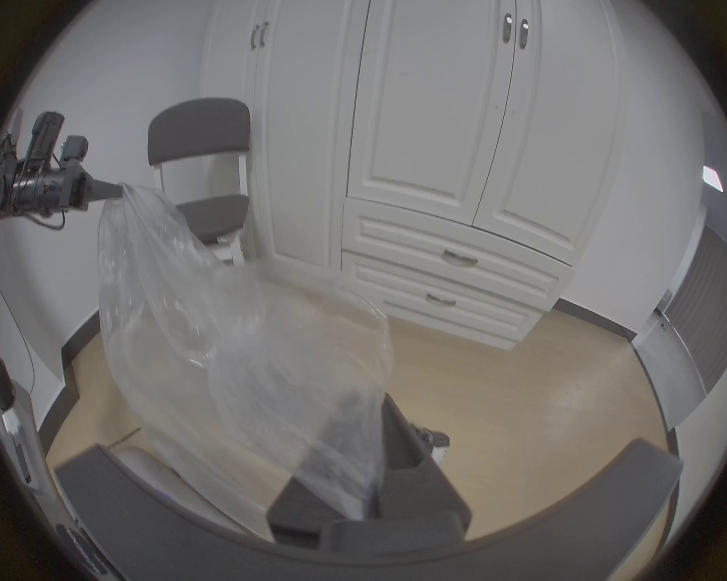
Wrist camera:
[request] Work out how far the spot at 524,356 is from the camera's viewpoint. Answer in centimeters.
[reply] 70.5 cm.
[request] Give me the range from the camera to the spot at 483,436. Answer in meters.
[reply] 0.451 m.
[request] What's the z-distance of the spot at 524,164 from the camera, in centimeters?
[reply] 37.1 cm.
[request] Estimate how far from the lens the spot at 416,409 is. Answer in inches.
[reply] 20.7 in.
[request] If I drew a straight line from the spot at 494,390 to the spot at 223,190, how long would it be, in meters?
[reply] 1.397 m.
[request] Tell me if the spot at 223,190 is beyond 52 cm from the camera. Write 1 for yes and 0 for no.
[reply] 1
